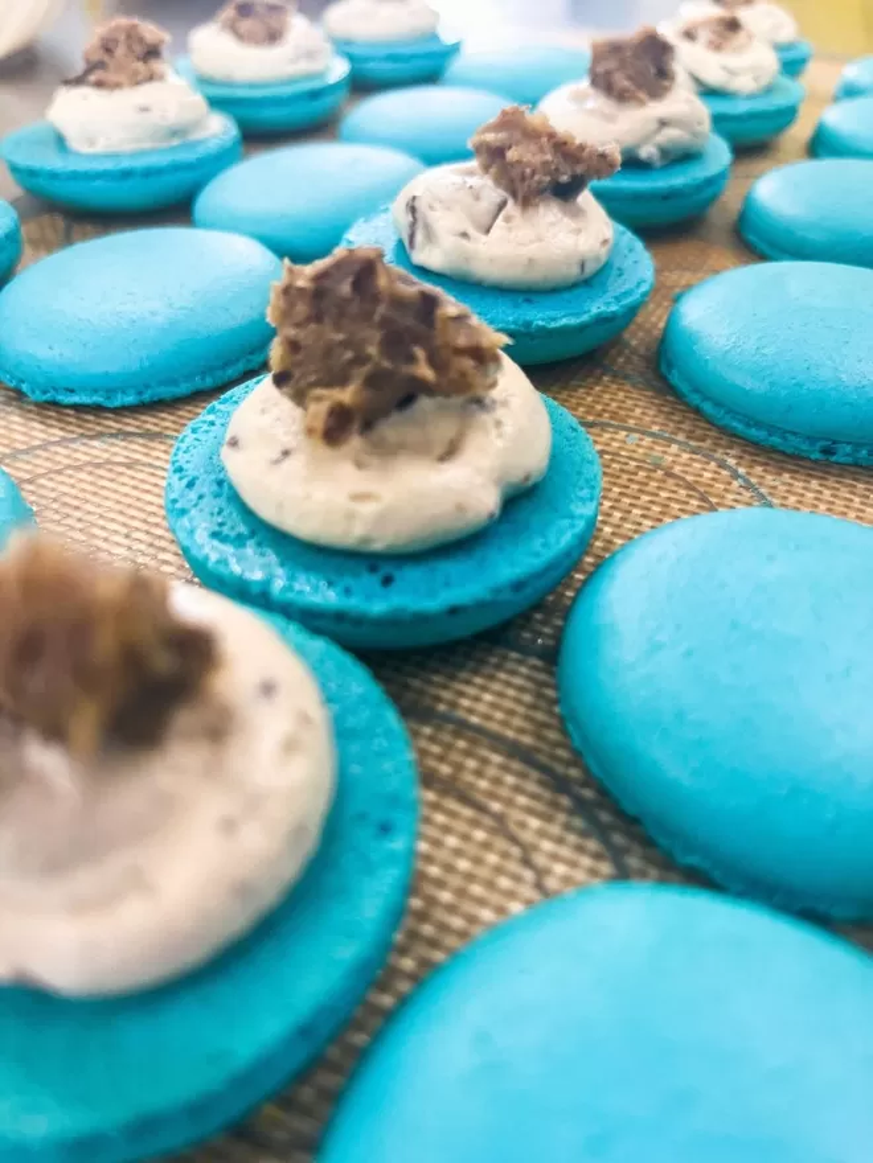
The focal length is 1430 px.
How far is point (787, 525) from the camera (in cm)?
15.5
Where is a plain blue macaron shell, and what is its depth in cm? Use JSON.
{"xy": [385, 580], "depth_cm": 14.7}
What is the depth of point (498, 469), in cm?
14.9
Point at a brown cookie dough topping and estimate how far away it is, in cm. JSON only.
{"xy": [371, 342], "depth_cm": 14.7}
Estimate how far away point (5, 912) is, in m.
0.113
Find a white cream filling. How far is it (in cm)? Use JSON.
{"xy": [389, 467], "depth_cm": 14.8}
